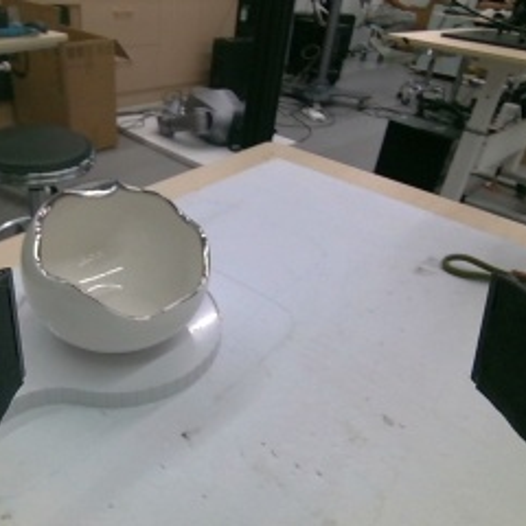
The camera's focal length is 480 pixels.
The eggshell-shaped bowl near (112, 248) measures 12.7 centimeters across.
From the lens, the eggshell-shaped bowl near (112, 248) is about 38.1 centimeters away.
